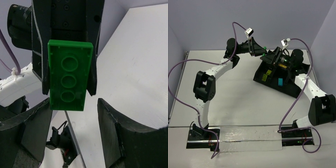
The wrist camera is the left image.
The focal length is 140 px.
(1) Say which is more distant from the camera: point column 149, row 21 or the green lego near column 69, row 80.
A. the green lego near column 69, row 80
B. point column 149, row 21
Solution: B.
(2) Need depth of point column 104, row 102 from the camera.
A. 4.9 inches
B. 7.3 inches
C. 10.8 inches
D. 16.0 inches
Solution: A.
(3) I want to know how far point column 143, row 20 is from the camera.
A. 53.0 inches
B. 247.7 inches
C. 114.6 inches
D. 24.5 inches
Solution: D.
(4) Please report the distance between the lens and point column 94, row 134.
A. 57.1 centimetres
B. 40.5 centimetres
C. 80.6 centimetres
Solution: A.
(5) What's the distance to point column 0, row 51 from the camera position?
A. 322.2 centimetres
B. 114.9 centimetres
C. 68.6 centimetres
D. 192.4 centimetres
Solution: C.
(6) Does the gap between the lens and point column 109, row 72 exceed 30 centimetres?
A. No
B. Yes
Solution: B.
